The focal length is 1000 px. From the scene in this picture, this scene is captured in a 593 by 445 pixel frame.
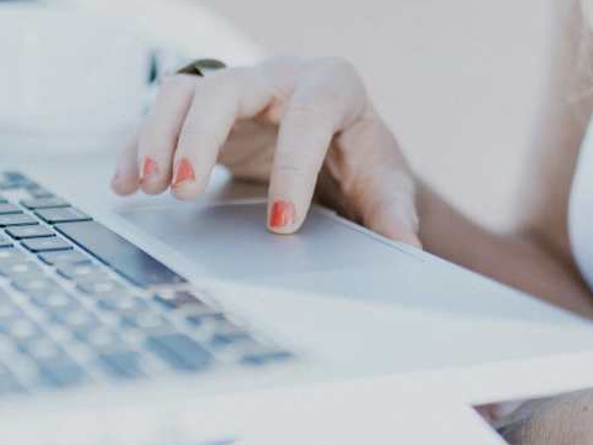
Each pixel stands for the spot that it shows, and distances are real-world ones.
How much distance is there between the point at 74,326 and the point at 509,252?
0.43 metres

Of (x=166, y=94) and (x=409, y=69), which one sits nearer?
(x=166, y=94)

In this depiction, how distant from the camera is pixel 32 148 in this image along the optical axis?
691mm

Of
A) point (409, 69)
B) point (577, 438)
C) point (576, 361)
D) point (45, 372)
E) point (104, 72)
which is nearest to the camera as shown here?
point (45, 372)

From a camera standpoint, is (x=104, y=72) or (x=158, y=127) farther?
(x=104, y=72)

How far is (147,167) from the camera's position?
20.2 inches

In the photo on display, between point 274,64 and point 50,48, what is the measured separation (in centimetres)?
18

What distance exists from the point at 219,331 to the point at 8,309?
0.25 feet

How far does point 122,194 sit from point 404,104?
8.38ft

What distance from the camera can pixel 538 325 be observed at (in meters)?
0.39

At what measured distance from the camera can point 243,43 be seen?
122 centimetres

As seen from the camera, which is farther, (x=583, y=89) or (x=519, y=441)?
(x=583, y=89)

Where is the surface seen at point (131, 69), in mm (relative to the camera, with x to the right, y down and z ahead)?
(-120, -111, 717)

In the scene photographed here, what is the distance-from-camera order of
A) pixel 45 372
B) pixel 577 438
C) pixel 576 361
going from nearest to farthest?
pixel 45 372 < pixel 576 361 < pixel 577 438

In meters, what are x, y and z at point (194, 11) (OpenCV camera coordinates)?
(-0.13, -0.27, 1.28)

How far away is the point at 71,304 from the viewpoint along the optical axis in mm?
369

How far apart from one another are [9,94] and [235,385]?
0.43m

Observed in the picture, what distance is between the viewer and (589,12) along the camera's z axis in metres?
0.70

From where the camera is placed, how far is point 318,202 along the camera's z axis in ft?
2.19

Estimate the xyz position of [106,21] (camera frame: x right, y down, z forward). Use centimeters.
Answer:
(-14, -14, 70)

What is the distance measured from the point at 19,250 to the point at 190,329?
5.0 inches

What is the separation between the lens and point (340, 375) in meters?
0.33

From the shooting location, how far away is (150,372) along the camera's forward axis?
31cm
